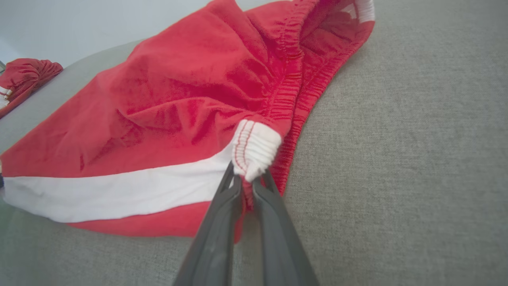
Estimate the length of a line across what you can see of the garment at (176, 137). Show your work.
Actual size ≈ 33.0 cm
Edge pixels: (43, 216), (374, 22)
Size in the image = √((374 - 43)² + (216 - 22)²) = 384 px
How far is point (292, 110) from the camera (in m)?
0.14
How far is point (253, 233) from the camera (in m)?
0.11
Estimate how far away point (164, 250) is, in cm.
12.2
